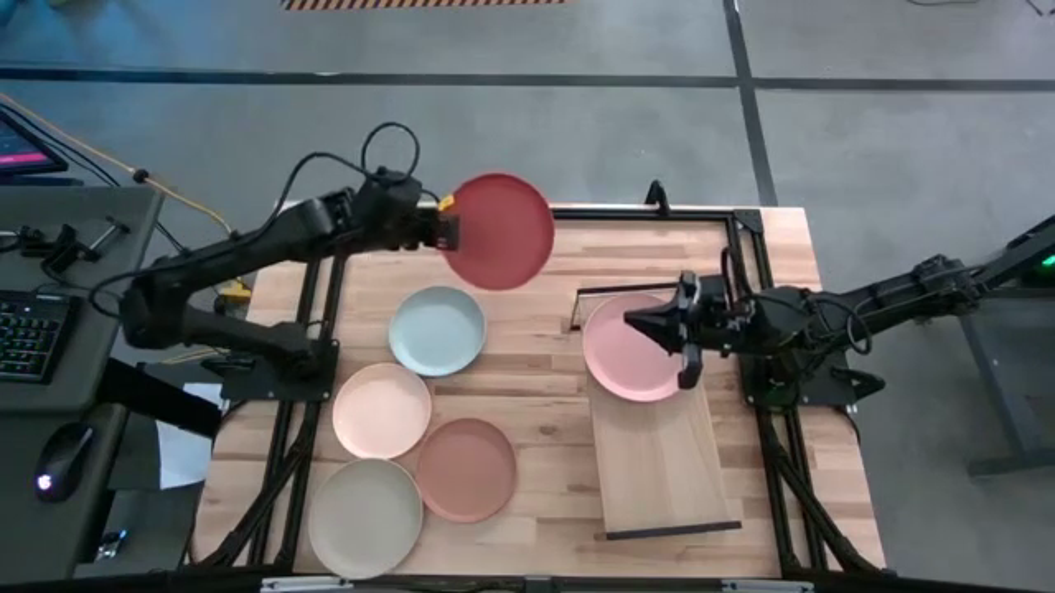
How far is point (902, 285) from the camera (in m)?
0.704
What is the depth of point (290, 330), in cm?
90.8
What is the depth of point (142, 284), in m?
0.699
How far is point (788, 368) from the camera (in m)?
0.898
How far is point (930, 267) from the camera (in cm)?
70.7
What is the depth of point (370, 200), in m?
0.701
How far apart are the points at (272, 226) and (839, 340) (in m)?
0.878
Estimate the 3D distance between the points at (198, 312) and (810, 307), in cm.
82.3
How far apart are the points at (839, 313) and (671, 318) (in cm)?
22.3
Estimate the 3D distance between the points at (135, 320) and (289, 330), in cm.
25.3
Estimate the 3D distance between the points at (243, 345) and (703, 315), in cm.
69.7
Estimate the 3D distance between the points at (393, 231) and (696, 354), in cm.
45.8
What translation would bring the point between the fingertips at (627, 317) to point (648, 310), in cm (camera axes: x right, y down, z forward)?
2.9, -0.9, -0.4
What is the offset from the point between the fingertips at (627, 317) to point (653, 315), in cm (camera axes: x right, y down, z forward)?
3.5, -0.2, -0.4
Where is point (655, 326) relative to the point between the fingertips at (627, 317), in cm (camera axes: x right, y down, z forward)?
3.6, 1.3, -1.3
